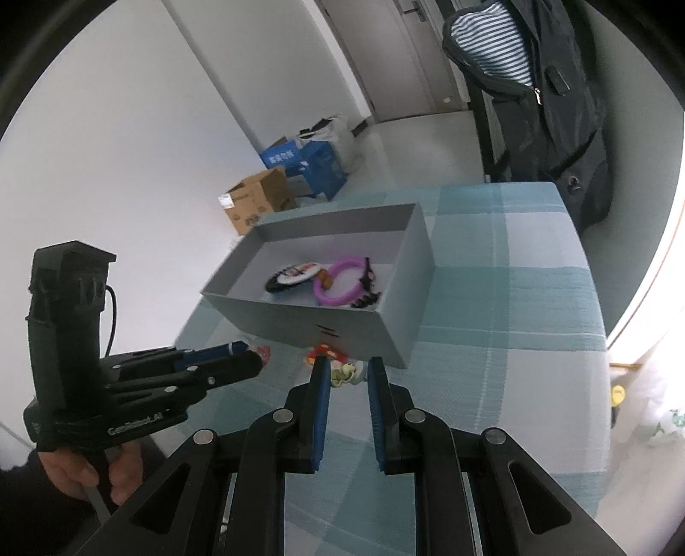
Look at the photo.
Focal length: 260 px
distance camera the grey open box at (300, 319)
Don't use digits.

six inches

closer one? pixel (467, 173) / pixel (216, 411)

pixel (216, 411)

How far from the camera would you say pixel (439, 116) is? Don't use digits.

sixty-eight inches

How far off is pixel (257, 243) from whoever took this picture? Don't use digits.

eleven inches

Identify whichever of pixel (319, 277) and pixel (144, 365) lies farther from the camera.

pixel (319, 277)

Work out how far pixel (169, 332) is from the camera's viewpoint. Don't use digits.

thirty-five inches

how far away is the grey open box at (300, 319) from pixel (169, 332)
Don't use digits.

forty-one inches

